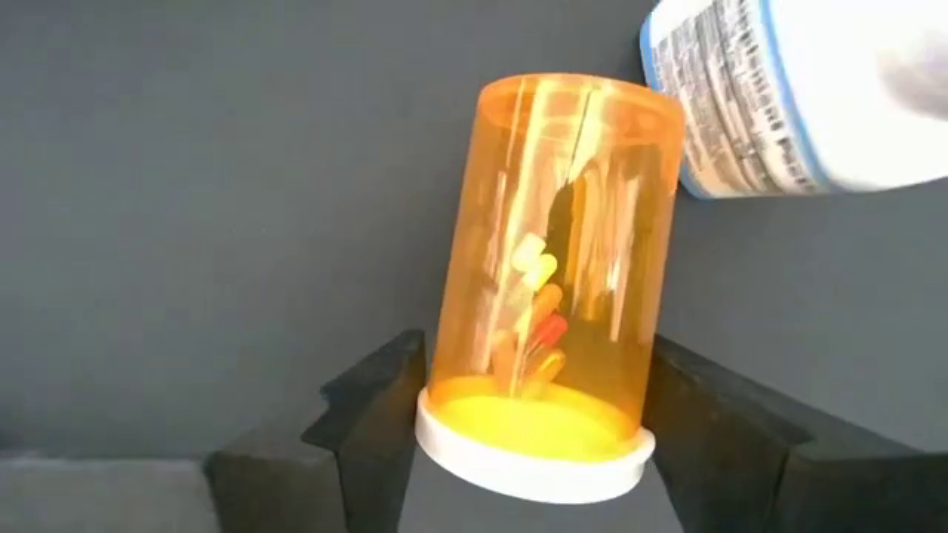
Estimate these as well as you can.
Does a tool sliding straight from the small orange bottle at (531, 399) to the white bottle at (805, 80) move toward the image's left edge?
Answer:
no
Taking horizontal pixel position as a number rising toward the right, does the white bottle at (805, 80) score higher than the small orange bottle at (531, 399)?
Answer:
yes
